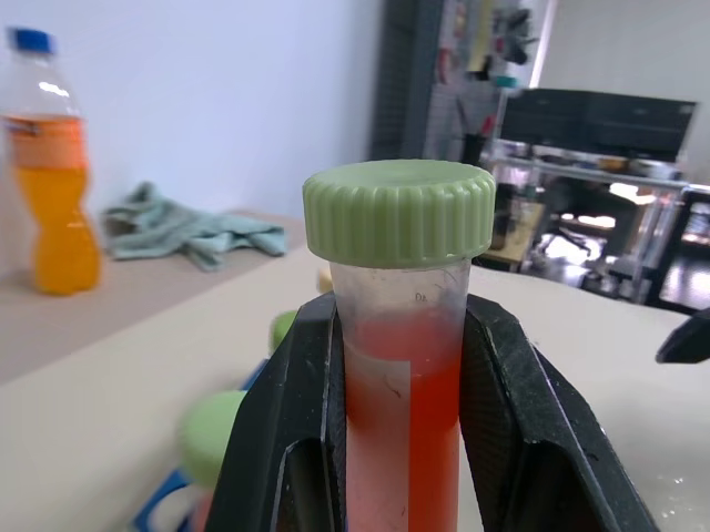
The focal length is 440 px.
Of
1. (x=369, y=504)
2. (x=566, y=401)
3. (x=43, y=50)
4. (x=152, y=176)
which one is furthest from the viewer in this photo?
(x=152, y=176)

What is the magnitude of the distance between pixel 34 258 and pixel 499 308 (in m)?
0.501

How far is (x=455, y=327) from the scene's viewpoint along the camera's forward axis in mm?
78

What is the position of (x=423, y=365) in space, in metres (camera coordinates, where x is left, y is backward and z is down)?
(-0.012, -0.077, 0.017)

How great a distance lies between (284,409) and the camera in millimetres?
62

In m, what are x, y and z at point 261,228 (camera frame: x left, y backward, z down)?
(0.140, -0.663, -0.058)

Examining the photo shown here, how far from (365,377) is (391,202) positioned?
34 mm

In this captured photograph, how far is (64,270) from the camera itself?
1.461ft

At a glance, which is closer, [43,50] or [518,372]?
[518,372]

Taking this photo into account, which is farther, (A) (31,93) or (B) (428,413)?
(A) (31,93)

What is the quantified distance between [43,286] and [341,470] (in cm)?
49.2

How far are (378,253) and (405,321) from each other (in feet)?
0.046

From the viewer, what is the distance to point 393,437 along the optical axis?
0.273 ft

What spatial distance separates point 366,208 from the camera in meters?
0.066

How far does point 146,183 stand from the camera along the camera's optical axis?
1.897 feet

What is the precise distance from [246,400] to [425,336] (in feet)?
0.101

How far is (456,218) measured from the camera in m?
0.067

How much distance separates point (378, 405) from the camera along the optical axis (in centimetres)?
8.1

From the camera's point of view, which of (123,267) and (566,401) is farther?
(123,267)

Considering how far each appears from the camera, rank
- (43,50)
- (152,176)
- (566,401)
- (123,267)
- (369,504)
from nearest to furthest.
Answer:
(566,401) → (369,504) → (43,50) → (123,267) → (152,176)

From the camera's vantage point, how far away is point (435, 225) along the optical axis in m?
0.066

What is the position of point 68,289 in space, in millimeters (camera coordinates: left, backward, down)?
(294, -450, 23)

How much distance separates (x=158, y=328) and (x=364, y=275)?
15.55 inches
